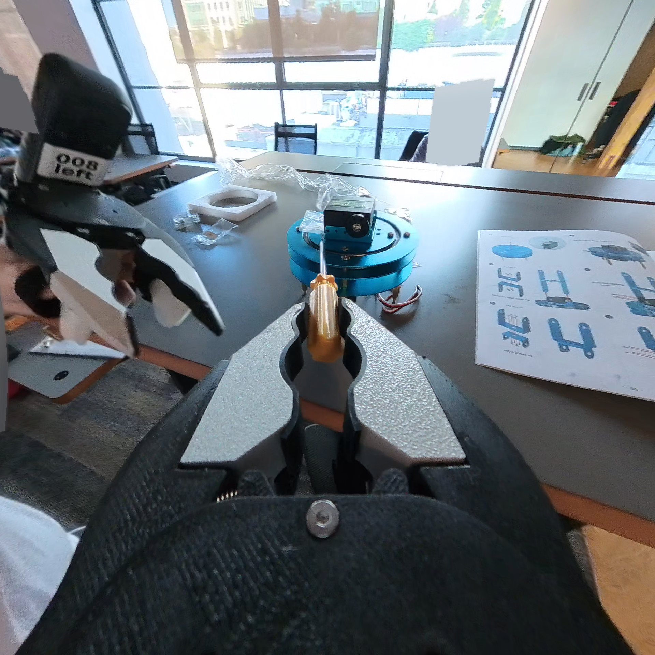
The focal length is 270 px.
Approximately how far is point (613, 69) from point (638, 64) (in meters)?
0.145

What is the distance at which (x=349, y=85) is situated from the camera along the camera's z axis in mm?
3023

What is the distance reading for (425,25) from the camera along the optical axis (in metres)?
2.550

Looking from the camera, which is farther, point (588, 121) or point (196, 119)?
point (196, 119)

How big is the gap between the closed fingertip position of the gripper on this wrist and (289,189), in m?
0.512

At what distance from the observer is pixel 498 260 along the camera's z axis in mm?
354

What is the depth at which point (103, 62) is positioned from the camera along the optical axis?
11.674 feet

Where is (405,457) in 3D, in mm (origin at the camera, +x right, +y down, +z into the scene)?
(18, 30, 64)

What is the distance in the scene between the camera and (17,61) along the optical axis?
3916mm

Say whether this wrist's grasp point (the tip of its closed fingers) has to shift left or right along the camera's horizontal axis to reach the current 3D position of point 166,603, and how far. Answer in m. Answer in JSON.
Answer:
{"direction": "left", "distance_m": 0.022}

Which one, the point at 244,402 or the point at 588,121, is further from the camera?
the point at 588,121

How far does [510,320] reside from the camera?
0.887 feet

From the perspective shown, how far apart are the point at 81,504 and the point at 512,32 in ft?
14.592

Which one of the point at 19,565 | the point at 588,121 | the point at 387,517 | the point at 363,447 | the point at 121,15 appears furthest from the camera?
the point at 121,15

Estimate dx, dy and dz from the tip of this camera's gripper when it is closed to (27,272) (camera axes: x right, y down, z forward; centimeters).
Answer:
(-20.5, -2.5, 3.7)

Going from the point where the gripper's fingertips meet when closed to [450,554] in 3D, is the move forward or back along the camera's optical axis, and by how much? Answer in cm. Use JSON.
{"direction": "back", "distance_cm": 10.8}

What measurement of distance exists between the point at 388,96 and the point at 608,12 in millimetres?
1715

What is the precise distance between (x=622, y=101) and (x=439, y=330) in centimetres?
326.8

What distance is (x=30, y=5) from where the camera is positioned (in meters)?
3.309

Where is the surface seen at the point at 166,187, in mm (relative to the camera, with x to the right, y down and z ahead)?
(-1626, -1412, 2777)

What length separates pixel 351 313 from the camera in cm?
11.9

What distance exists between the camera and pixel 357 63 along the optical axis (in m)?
2.879

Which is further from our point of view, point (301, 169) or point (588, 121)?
point (588, 121)

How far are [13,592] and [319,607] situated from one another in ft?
0.690

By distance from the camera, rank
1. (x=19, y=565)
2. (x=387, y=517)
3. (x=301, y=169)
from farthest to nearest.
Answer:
(x=301, y=169) > (x=19, y=565) > (x=387, y=517)

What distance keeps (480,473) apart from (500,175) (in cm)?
77.7

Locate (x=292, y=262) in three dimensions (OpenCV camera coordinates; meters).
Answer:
(-0.032, -0.060, 0.253)
